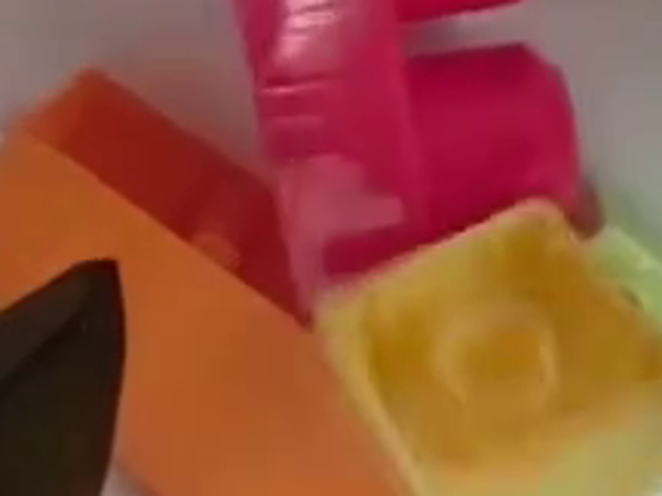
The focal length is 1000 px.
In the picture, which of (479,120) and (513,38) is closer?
(479,120)

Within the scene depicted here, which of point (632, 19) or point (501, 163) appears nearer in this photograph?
point (501, 163)

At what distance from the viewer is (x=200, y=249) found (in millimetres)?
132

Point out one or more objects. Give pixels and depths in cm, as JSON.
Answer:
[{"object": "yellow brick", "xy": [513, 399], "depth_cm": 10.8}, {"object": "pink brick", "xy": [375, 32], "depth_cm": 11.1}]

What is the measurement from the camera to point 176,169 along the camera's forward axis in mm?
143

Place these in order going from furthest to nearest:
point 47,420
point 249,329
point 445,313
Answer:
point 249,329, point 445,313, point 47,420

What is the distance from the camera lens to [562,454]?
0.107m

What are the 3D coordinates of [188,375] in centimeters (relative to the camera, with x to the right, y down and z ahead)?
(-1.9, 1.7, 13.7)

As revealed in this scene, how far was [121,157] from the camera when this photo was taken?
0.138 meters

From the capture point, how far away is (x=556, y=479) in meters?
0.108

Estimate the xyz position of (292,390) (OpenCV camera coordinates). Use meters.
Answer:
(-0.005, 0.019, 0.136)

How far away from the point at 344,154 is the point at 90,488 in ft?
0.147

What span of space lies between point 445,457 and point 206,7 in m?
0.078

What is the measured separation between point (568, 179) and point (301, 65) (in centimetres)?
3.8

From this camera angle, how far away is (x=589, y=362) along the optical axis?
0.109 m

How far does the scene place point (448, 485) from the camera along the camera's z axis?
107mm

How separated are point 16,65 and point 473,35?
0.234 ft

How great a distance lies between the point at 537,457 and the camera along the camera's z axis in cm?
10.7
